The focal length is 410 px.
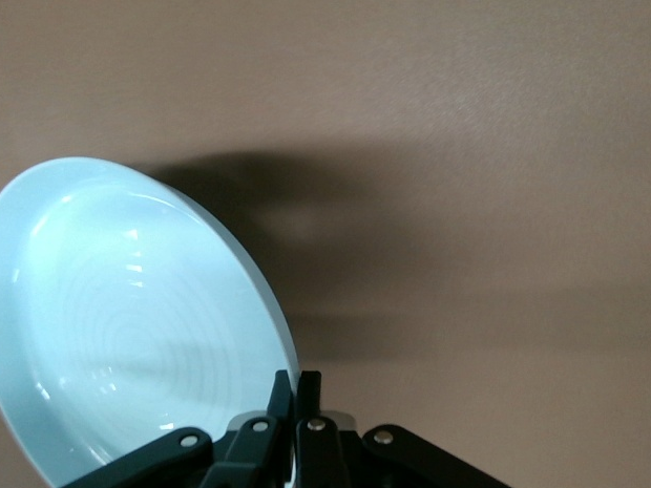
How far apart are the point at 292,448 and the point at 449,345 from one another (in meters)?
0.125

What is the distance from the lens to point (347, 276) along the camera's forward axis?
221mm

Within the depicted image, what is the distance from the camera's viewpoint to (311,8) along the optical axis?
19.2cm

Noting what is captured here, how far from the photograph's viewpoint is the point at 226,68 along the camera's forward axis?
0.203m

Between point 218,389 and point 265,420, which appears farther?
point 218,389

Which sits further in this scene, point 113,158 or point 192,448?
point 113,158

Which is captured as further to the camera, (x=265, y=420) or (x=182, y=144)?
(x=182, y=144)

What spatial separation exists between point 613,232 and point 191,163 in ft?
0.716

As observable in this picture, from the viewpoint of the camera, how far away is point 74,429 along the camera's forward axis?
7.49 inches

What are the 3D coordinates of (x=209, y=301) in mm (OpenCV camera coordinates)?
(-45, 22, 156)

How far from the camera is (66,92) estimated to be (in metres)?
0.214

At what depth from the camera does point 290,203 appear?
0.215 m

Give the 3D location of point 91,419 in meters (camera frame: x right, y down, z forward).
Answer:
(-0.110, 0.082, 0.188)

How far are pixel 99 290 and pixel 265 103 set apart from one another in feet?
0.382

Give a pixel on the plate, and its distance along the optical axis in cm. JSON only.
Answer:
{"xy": [124, 327], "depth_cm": 17.1}

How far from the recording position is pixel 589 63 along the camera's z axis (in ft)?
0.604

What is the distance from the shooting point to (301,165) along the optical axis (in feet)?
0.688

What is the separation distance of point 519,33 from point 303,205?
0.424ft
